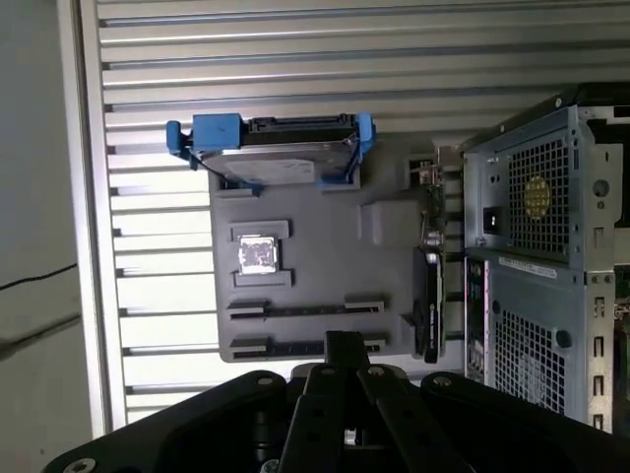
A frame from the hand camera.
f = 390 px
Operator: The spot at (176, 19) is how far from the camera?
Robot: about 36.4 centimetres
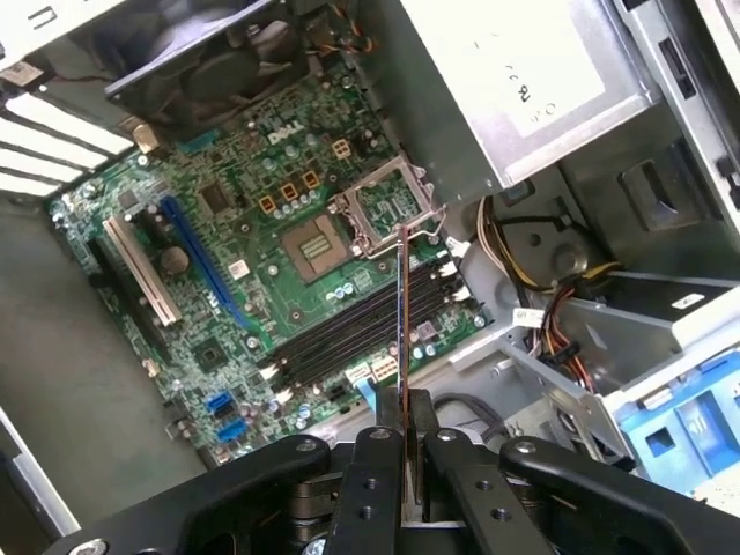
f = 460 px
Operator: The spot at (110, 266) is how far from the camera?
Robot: about 33.1 centimetres
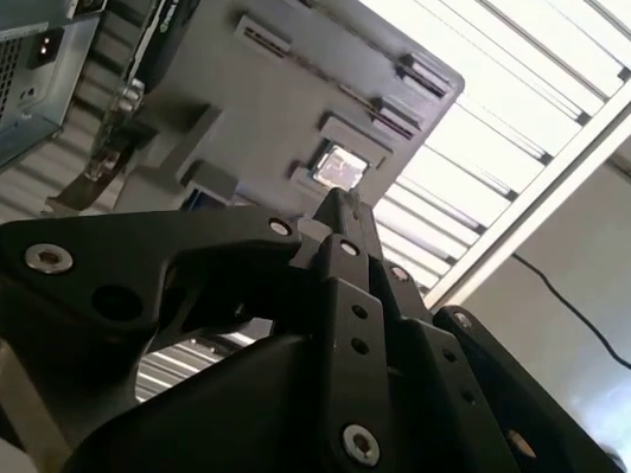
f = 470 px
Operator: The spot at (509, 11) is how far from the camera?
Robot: about 31.2 centimetres
